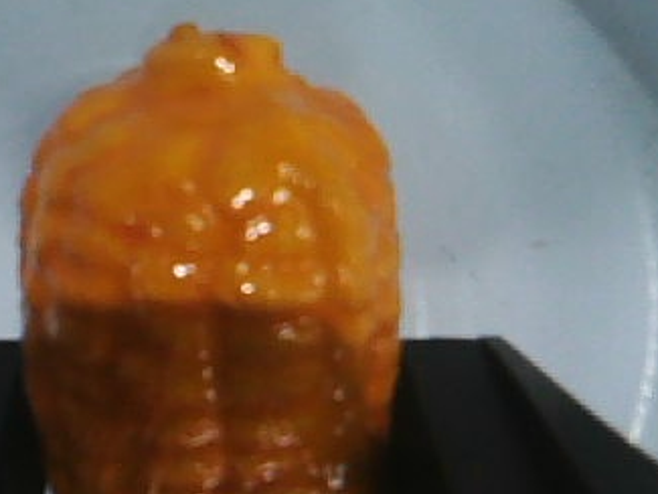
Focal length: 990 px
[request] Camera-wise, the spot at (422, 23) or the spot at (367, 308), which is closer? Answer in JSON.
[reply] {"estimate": "spot at (367, 308)"}
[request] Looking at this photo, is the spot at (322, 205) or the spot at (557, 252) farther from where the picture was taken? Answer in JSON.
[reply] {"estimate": "spot at (557, 252)"}
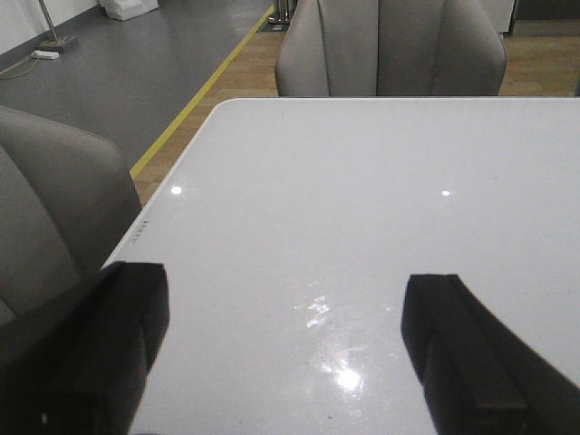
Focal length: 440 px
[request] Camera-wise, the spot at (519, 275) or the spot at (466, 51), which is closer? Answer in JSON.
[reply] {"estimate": "spot at (519, 275)"}
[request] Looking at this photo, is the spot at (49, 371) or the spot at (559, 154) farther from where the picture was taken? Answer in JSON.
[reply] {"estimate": "spot at (559, 154)"}
